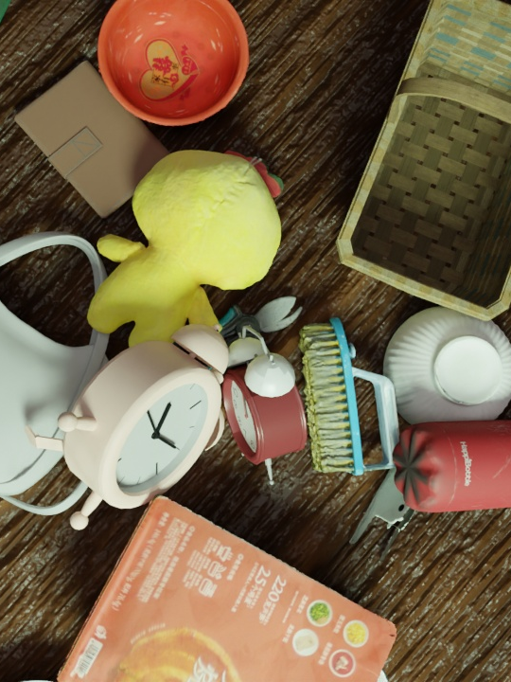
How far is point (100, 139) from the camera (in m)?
0.769
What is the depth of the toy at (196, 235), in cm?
73.6
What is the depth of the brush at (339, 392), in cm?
75.5
